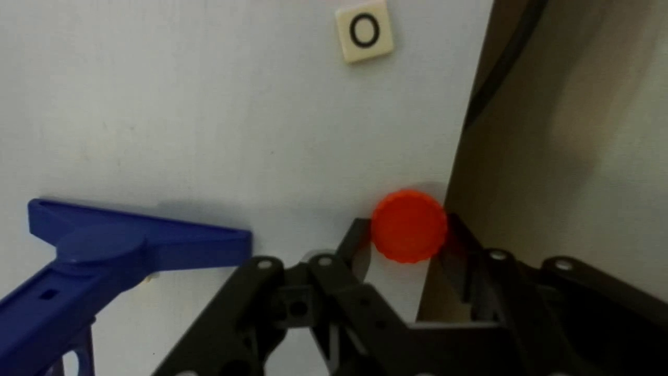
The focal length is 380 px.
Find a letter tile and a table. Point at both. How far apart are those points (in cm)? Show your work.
Letter tile: pixel (366, 32), depth ≈ 14.0 cm
Table: pixel (261, 130), depth ≈ 15.7 cm
Difference in the image plane ≈ 5.3 cm
Depth difference = 15.7 - 14.0 = 1.7 cm
Distance = √(difference in the image plane² + depth difference²) = √(5.3² + 1.7²) = 5.6 cm
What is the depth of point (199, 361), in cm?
8.3
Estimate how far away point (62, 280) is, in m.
0.13
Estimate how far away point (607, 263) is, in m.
0.17
